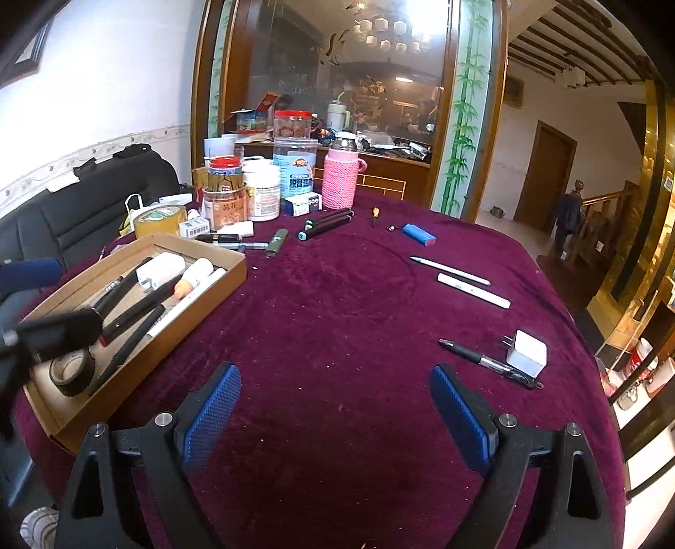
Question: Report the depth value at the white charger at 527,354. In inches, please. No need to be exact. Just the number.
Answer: 9

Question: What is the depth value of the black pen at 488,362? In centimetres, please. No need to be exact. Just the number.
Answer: 24

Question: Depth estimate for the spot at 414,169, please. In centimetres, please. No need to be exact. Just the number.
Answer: 117

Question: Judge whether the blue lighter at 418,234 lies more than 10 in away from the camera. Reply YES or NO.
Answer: YES

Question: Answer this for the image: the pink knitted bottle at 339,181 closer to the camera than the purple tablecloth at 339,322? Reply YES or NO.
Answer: NO

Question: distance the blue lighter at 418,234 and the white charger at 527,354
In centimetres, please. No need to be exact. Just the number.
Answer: 33

